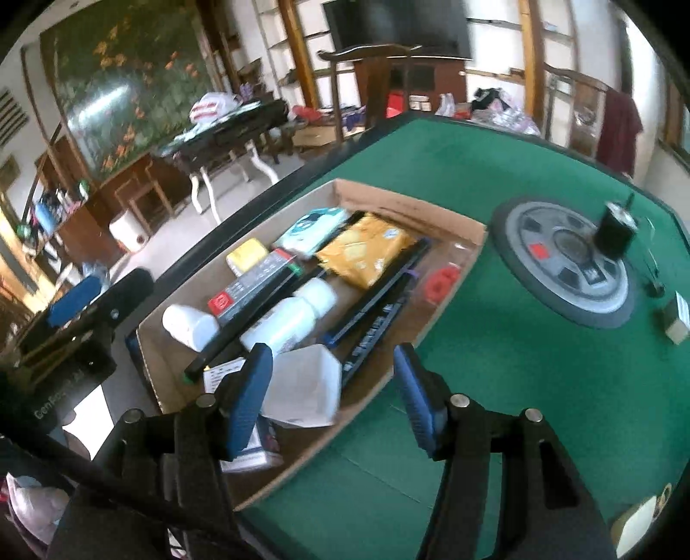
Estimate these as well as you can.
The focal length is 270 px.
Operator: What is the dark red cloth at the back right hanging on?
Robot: The dark red cloth is hanging on a wooden chair.
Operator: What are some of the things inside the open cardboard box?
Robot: It holds a white bottle, a shiny gold packet, a blue and white packet, some long dark items, a red item and several small boxes.
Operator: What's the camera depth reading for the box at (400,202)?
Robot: 27.1 centimeters
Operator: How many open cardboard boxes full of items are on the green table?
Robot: One
